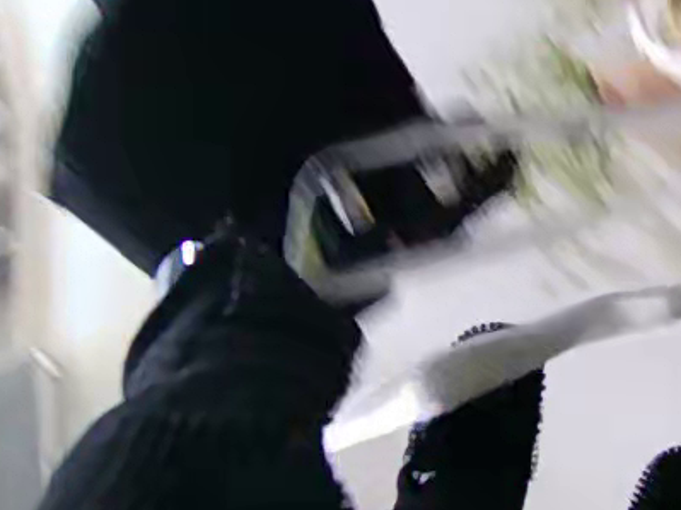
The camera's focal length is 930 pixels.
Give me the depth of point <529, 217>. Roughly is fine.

61 centimetres

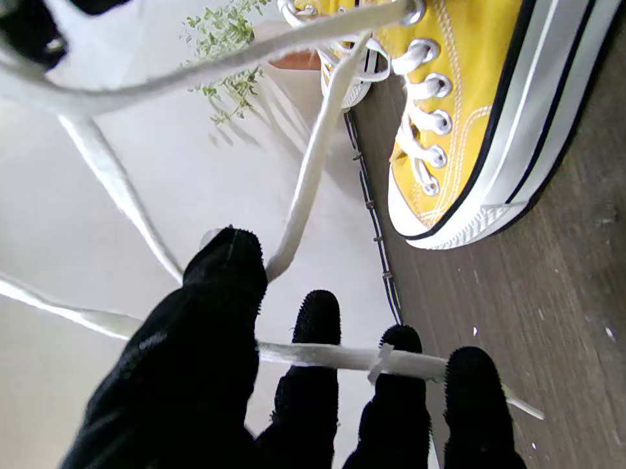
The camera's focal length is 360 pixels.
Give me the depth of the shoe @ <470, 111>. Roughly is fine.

14 centimetres

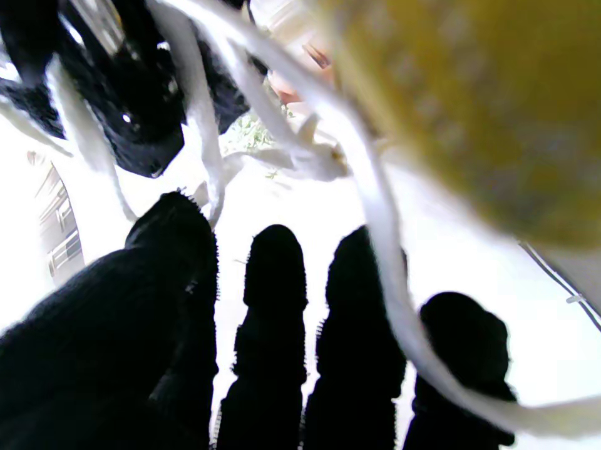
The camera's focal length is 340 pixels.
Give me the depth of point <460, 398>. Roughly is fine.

8 centimetres

